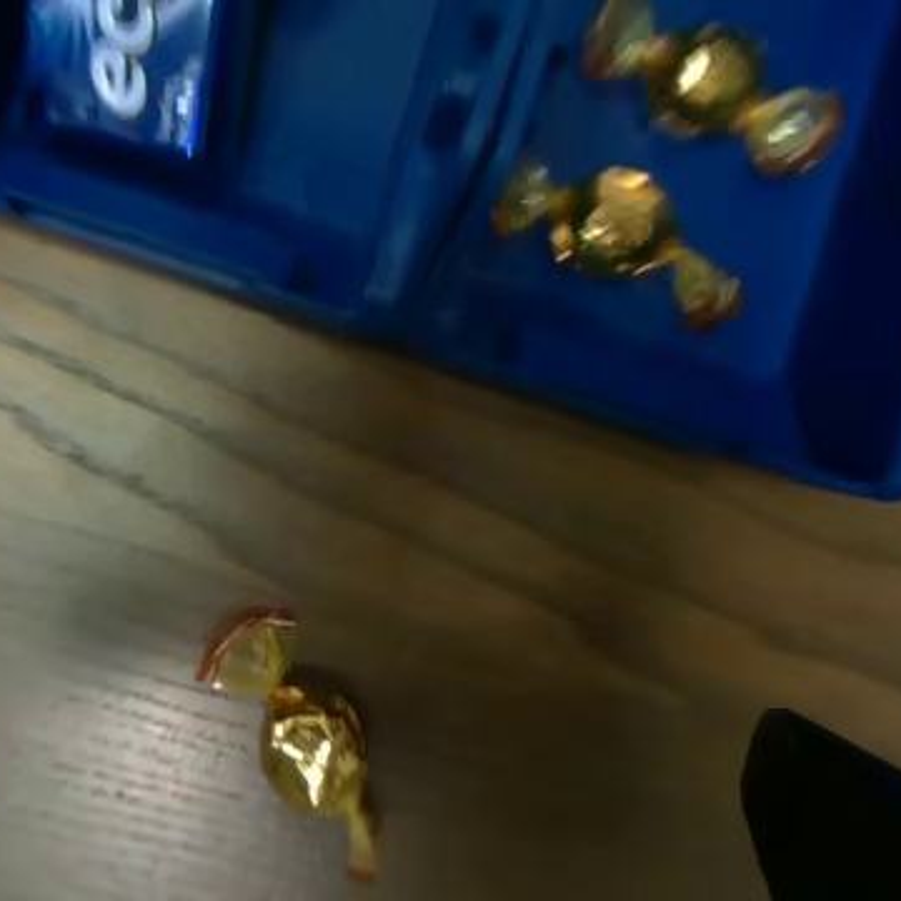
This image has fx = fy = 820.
**From the wrist camera view, how far is the blue tray located at (571, 364) from the fingertips? Measure in m.**
0.09 metres

